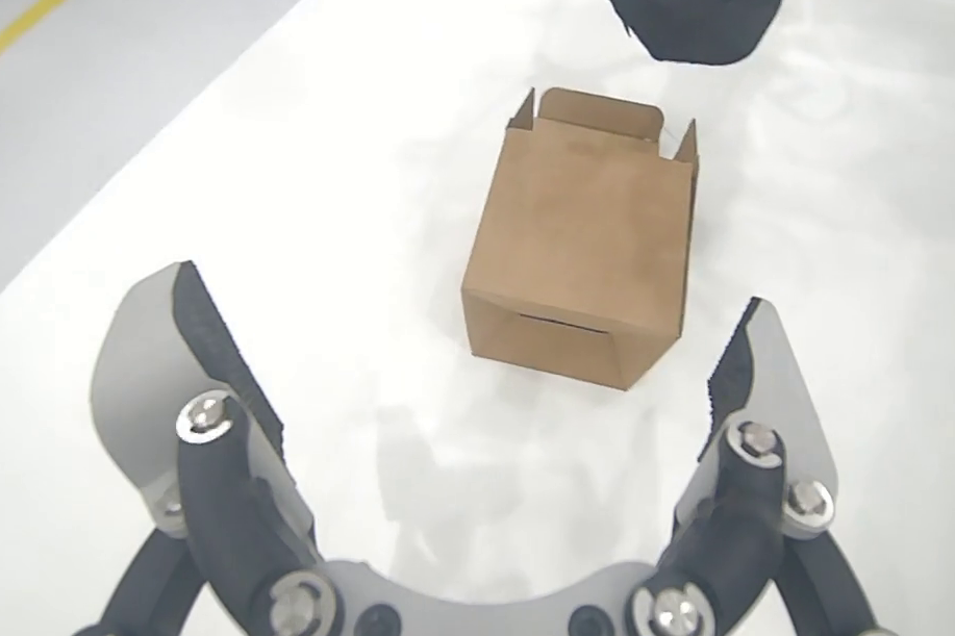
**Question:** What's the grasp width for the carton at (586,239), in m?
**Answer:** Somewhere near 0.08 metres.

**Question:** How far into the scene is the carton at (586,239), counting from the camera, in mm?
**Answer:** Around 193 millimetres.

